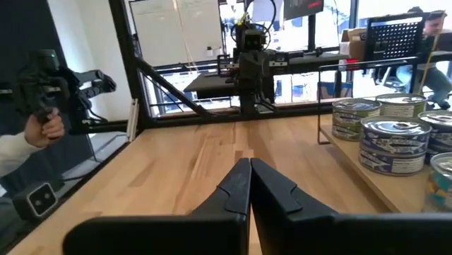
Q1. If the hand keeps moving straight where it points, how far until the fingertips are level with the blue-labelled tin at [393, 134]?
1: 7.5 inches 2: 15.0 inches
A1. 1: 7.5 inches

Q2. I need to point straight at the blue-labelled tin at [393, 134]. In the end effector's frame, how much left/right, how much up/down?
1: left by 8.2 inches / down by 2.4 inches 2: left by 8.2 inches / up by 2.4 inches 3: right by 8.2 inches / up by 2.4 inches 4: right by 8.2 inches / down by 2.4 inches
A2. 4: right by 8.2 inches / down by 2.4 inches

